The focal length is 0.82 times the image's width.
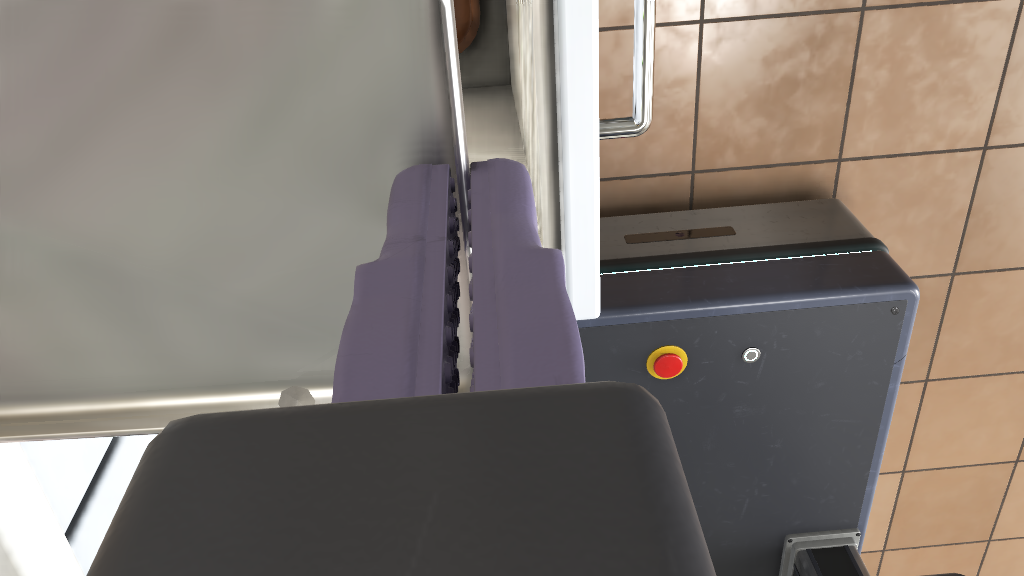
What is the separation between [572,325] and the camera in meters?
0.112

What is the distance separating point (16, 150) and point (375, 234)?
7.1 cm

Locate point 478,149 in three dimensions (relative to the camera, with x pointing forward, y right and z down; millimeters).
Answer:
(515, -20, -85)

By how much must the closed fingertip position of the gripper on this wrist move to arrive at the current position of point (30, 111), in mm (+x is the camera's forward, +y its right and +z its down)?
(-8, -82, -16)

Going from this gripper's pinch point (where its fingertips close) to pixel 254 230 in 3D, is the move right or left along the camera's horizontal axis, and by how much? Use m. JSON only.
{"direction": "left", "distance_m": 0.043}

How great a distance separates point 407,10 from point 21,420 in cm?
13.1

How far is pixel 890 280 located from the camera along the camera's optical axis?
949 mm

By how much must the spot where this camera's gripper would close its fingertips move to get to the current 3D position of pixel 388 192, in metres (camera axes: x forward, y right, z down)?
(0.002, -0.015, -0.002)

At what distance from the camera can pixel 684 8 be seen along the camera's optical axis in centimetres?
101.8

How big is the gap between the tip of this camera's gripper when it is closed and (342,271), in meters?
0.032

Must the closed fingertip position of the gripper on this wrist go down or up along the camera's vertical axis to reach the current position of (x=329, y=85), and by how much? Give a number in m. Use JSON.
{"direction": "up", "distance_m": 0.020}

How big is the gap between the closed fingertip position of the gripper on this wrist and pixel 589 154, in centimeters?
19.6

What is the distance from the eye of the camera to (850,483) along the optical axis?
109.5cm

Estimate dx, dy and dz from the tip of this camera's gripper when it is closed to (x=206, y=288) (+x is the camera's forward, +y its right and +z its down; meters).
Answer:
(0.013, -0.056, 0.018)

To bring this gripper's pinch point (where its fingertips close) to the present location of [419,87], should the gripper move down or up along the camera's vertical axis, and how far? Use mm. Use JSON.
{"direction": "up", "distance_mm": 20}

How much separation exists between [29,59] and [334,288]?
71 mm

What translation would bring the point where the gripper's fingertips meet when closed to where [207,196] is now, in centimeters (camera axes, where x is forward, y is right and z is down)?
(0.2, -5.2, -0.1)

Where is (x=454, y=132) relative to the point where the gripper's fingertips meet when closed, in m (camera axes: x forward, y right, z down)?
(-0.015, -0.001, -0.011)

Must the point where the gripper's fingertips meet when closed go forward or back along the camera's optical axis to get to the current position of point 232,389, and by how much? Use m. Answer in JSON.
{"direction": "forward", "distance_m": 0.027}

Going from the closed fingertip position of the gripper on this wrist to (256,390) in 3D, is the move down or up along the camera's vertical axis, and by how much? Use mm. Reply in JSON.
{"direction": "down", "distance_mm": 41}
